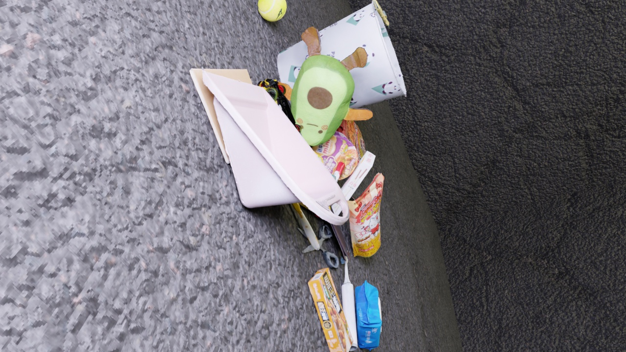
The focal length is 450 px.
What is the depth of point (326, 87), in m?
0.879
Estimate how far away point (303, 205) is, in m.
0.925
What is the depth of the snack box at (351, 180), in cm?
106.2
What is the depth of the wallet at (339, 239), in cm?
100.6
